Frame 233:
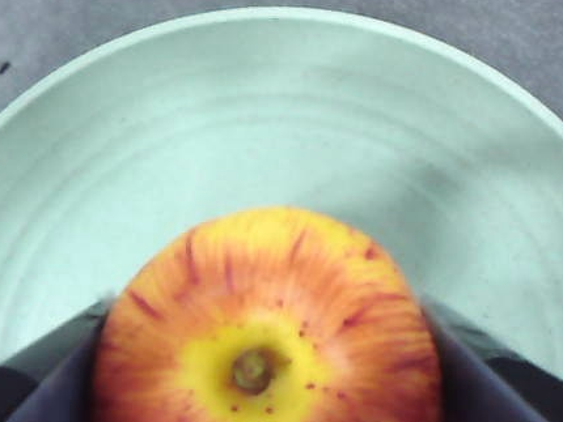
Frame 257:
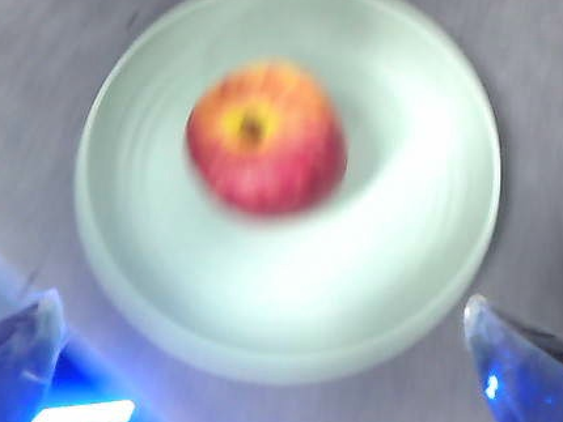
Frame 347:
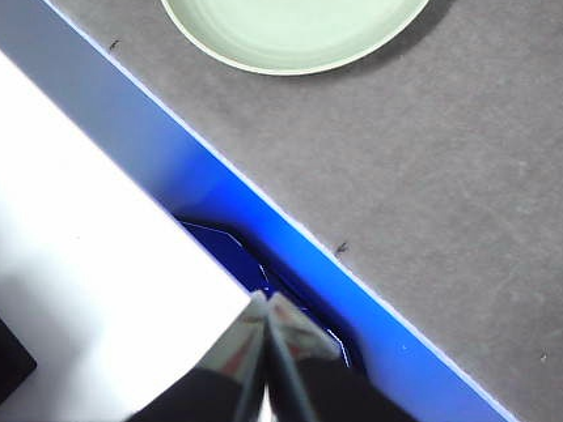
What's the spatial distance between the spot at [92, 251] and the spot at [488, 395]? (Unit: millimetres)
259 millimetres

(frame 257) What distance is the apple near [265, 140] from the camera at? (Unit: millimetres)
238 millimetres

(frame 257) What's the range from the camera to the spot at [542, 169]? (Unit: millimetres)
295 millimetres

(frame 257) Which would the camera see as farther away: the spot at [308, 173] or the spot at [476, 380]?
the spot at [308, 173]

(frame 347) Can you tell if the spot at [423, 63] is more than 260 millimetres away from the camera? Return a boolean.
true

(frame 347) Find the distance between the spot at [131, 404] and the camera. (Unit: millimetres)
367 millimetres

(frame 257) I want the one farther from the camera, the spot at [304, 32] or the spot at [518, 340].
the spot at [304, 32]

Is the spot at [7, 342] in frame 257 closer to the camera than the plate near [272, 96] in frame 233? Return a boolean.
true

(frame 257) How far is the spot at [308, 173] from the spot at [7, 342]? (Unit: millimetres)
173 millimetres

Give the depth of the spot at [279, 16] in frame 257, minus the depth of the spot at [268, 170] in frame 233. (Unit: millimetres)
145 millimetres

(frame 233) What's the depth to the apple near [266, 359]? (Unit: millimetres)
100 millimetres

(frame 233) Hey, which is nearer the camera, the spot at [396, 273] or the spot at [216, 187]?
the spot at [396, 273]

